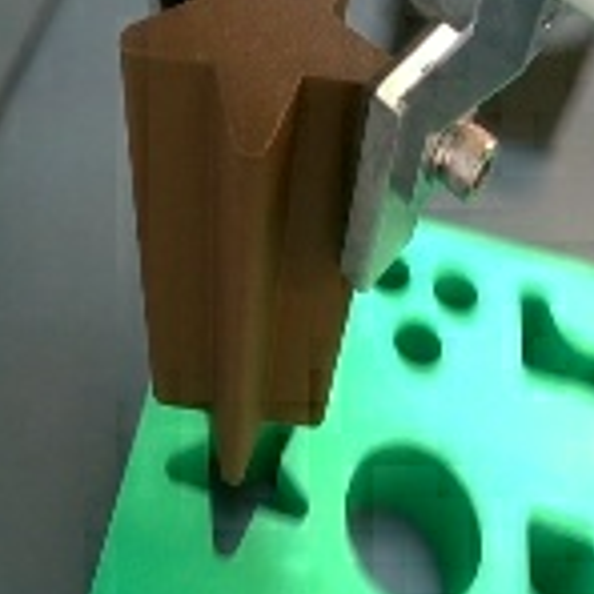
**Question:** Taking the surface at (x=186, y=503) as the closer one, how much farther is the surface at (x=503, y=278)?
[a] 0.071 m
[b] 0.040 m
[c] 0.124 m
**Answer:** [a] 0.071 m

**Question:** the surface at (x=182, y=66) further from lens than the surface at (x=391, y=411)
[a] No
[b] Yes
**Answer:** [a] No

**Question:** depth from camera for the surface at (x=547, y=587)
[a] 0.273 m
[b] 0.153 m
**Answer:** [a] 0.273 m

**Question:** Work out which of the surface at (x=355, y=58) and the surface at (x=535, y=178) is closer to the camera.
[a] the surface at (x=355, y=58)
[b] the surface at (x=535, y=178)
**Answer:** [a] the surface at (x=355, y=58)

